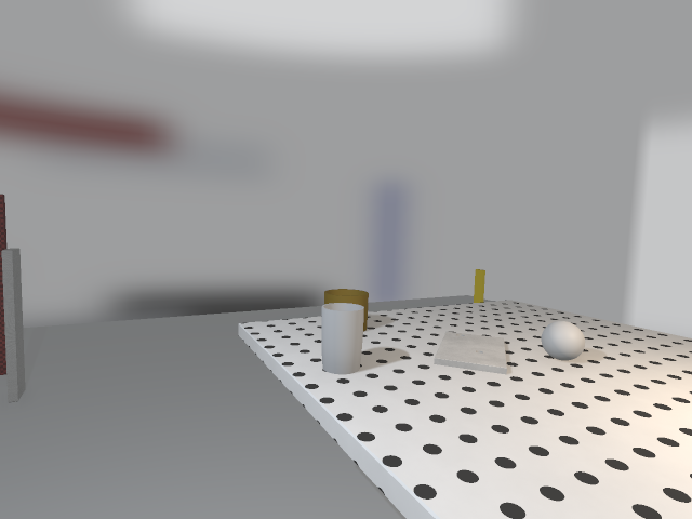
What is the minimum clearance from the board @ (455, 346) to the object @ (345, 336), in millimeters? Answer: 129 millimeters.
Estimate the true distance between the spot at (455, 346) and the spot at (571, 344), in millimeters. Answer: 194 millimeters.
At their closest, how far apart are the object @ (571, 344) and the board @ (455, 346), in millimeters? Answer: 65 millimeters.
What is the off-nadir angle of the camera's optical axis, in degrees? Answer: 85°.
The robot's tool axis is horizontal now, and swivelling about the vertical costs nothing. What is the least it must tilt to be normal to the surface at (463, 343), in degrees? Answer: 90°.
